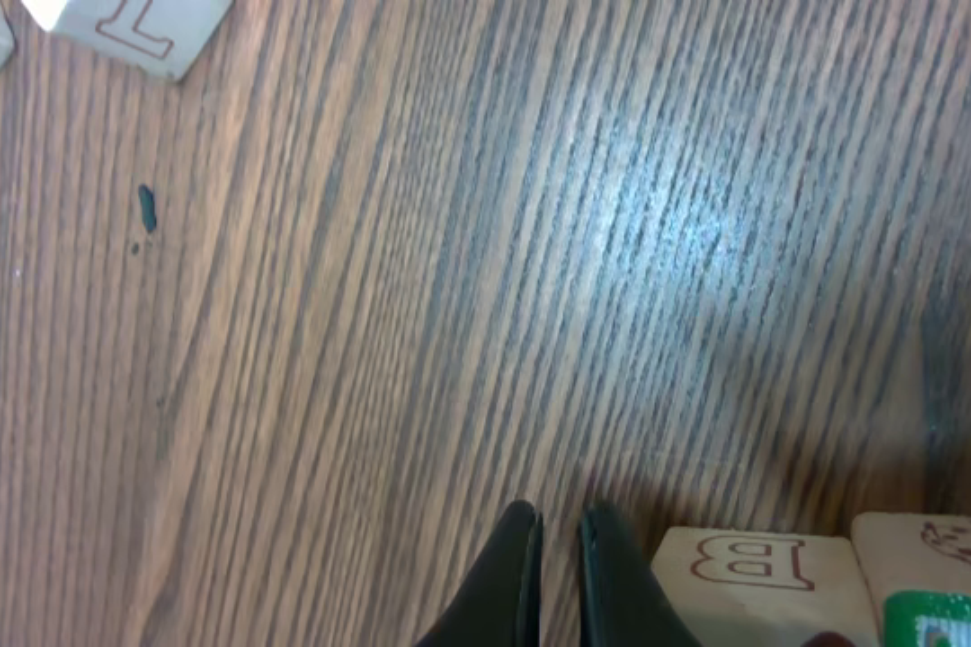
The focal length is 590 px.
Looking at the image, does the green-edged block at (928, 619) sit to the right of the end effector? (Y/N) Y
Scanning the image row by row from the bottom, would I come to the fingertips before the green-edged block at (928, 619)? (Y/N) N
